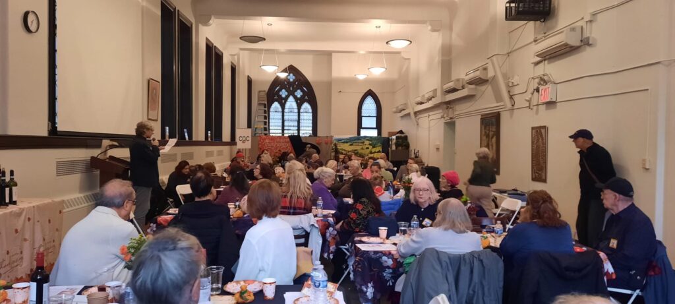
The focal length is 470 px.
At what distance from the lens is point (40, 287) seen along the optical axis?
6.95 ft

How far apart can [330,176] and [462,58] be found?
6.36 metres

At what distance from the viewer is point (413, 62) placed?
1719 centimetres

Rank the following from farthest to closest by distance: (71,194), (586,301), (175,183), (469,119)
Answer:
(469,119) > (175,183) > (71,194) > (586,301)

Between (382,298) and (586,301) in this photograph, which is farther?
(382,298)

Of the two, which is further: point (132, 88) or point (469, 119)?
point (469, 119)

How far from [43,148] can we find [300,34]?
11650 mm

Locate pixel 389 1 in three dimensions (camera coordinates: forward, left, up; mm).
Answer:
(12086, -1354, 3884)

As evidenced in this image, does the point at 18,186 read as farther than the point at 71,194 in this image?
No

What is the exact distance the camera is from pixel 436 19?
12641 millimetres

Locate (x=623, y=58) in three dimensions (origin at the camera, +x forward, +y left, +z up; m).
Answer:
(5.59, -3.42, 1.12)

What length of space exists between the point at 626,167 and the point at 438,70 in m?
7.98

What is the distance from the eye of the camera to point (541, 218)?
3.49 meters

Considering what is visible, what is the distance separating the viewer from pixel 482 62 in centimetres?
1014

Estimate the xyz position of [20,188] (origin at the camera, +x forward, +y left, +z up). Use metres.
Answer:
(4.69, 3.18, -0.37)

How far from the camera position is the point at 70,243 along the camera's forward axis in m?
2.65

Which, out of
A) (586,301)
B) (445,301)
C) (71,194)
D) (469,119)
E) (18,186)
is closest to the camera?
(586,301)

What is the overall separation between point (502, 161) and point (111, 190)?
309 inches

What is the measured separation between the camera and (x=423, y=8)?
12.5 m

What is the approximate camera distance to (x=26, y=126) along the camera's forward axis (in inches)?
195

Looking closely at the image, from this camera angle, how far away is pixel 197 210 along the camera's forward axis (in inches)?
144

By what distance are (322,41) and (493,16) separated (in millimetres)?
8419

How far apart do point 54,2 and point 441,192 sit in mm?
5449
